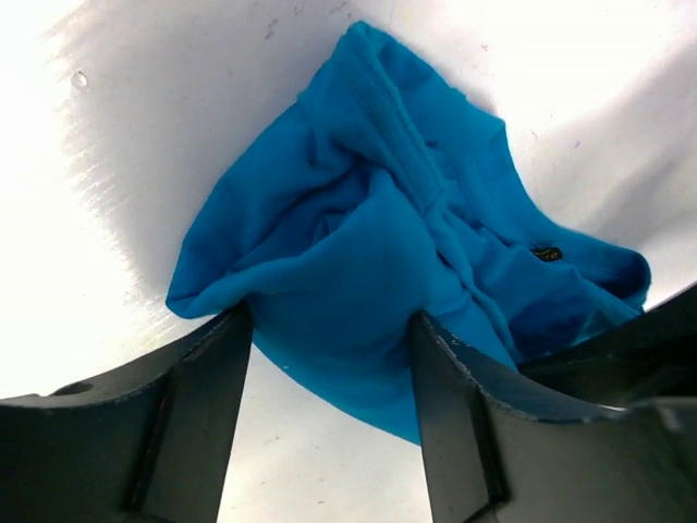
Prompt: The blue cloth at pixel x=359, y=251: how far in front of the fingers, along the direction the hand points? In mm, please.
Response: 6 millimetres

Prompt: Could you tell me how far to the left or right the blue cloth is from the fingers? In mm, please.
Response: Right: 10 millimetres

